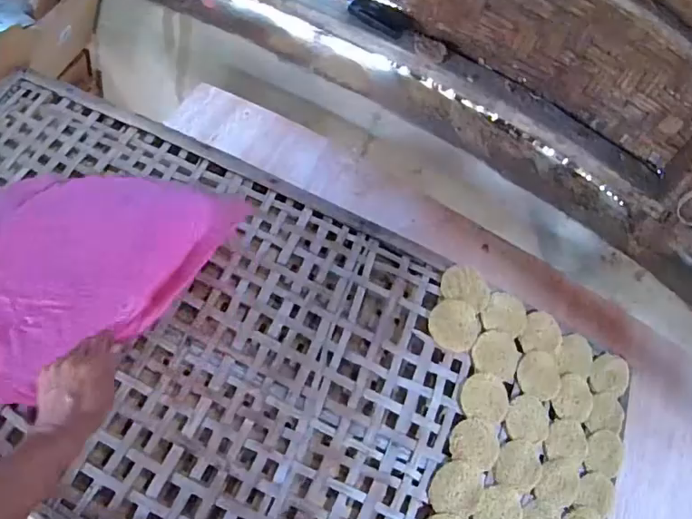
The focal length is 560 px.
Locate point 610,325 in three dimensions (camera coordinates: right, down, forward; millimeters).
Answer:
(480, 116, 911)

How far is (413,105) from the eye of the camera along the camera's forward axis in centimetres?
102.4

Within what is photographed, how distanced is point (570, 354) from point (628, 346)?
0.486 feet

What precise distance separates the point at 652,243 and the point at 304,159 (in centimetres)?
71.2

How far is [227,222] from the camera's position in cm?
78.7

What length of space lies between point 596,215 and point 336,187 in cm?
51.2

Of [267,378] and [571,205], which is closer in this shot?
[267,378]

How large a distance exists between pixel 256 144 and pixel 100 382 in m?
0.51

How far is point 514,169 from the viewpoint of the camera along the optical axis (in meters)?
0.97

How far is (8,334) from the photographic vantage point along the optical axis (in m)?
0.60

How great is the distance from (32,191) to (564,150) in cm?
90.1

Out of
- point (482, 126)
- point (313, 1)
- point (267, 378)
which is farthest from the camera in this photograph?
point (482, 126)

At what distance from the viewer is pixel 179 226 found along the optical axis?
2.474 feet

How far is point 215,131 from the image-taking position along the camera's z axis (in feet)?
2.93

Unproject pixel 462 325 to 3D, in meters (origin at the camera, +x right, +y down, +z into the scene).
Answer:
(0.173, 0.096, 0.802)

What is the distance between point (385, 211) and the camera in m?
0.90

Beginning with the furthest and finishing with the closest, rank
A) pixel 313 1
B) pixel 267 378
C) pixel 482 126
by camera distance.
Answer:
pixel 482 126 > pixel 313 1 > pixel 267 378

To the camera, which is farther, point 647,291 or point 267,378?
point 647,291

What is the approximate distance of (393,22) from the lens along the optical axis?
3.055ft

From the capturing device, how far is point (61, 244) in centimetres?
68.1

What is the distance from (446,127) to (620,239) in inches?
16.01

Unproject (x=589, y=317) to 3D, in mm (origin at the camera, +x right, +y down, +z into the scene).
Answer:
(438, 102, 916)
